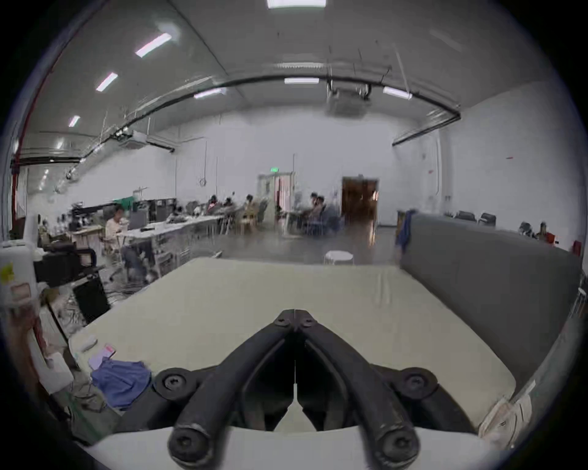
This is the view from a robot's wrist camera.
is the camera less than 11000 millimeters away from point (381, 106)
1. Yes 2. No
1.
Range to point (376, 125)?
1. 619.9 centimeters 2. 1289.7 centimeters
1.
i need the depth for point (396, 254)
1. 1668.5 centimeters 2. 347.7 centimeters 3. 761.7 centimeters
2.
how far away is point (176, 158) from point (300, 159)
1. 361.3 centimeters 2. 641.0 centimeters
2.
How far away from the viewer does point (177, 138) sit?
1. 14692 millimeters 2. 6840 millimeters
2.
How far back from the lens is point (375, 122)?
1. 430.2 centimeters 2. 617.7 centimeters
2.
